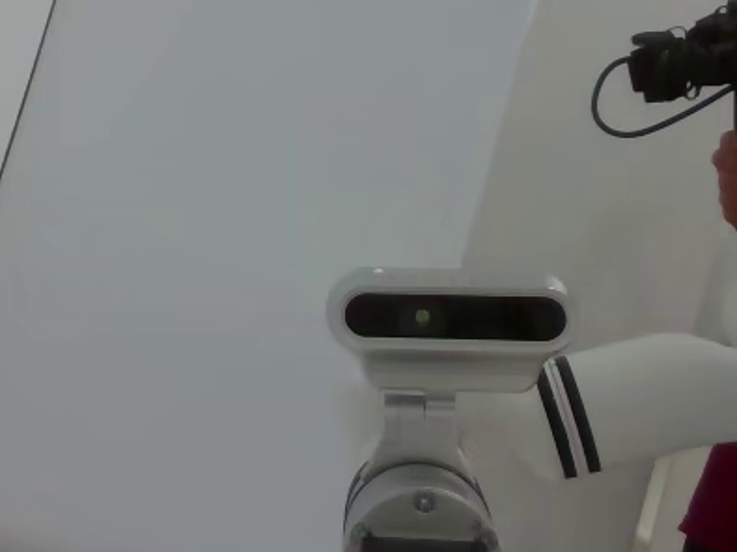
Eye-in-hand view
Could you estimate how far the spot at (452, 99) is from the camera in centimeters? Digits only.
97.1
Could you estimate how far the spot at (338, 450) is from the camera in centimeters? Digits only.
94.9
Could you estimate how far the spot at (247, 332) is from the camera in centimeters? Digits only.
95.5
